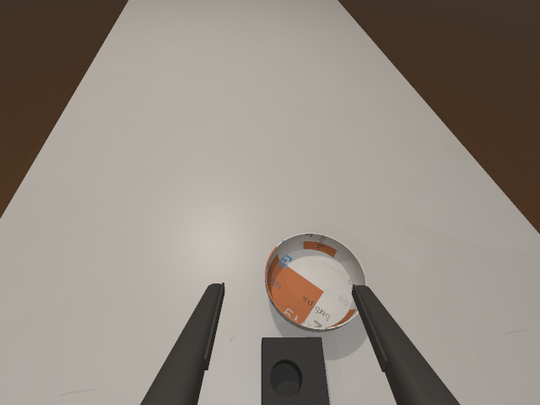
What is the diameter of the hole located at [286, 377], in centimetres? 2.1 centimetres
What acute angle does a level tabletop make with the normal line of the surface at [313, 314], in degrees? 90 deg
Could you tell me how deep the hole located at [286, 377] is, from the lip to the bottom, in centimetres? 1.4 centimetres
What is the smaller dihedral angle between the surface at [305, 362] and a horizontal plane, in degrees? 0 deg
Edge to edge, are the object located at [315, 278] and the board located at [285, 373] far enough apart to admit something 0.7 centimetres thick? no
